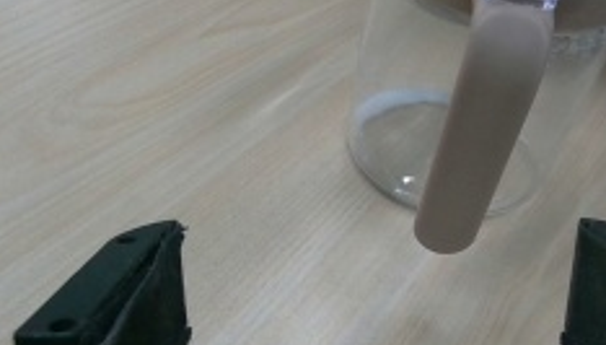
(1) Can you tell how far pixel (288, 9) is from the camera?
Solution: ~30.0 cm
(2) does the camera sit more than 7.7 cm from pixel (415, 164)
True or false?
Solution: True
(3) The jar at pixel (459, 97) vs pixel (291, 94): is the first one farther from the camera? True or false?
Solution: False
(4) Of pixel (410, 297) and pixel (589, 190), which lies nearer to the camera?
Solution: Pixel (410, 297)
